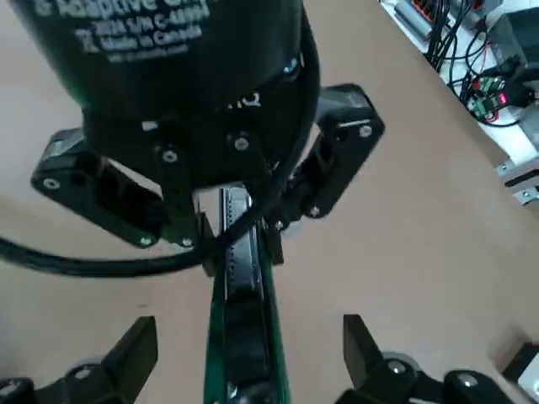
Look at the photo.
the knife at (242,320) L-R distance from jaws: left by 0.3 centimetres
